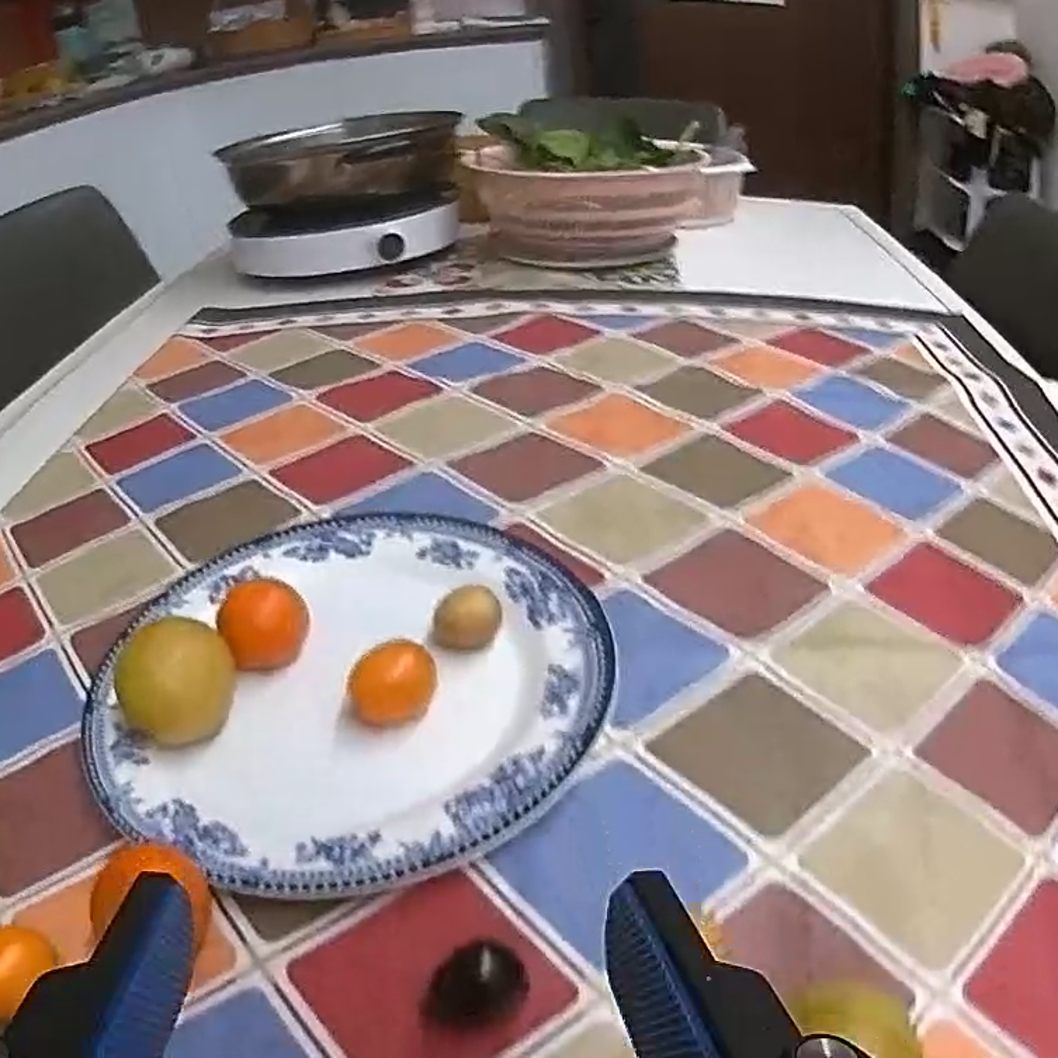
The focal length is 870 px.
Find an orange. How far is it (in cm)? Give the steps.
Pixel: (264, 617)
Edges: (262, 578), (262, 670)
Span in the image = 670 - 578 = 92 px
Physical span ~ 3.9 cm
Distance = focal length * physical span / span in the image = 870 * 3.9 / 92 = 36.9 cm
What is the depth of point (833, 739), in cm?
30.2
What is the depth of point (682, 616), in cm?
36.6
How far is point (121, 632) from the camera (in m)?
0.409
